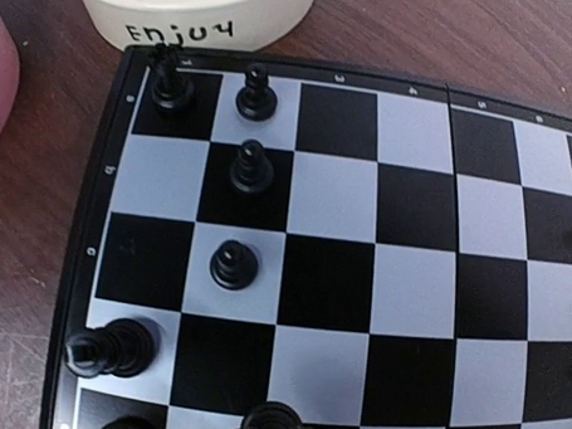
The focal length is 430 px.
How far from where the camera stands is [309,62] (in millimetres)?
170

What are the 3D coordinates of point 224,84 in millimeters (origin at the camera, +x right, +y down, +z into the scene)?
(-24, -52, 164)

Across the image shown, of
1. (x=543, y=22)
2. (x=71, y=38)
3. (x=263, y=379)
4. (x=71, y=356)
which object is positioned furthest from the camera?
(x=543, y=22)

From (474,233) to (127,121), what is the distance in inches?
5.53

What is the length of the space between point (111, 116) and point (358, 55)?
0.12m

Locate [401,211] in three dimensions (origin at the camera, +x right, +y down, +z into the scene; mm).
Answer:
(42, -1, 152)

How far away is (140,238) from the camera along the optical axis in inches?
5.60

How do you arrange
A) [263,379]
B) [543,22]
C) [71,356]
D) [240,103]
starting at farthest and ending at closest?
[543,22] > [240,103] > [263,379] > [71,356]

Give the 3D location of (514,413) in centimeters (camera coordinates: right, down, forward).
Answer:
(8.6, 7.3, 13.2)

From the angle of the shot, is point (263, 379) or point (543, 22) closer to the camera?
point (263, 379)

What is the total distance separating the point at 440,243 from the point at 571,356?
75 mm

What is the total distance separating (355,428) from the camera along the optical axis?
128mm

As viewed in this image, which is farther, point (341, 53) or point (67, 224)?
point (341, 53)

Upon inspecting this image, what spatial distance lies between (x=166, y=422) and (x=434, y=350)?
0.09m

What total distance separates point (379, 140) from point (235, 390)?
0.10m

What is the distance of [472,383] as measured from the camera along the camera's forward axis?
0.14m

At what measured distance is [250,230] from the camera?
146mm

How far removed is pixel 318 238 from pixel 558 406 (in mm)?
118

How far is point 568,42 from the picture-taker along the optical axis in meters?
0.21

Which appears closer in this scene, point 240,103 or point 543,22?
point 240,103

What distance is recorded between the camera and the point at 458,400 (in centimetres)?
13.2

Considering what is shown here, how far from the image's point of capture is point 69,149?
0.17 m

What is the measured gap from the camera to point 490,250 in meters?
0.15
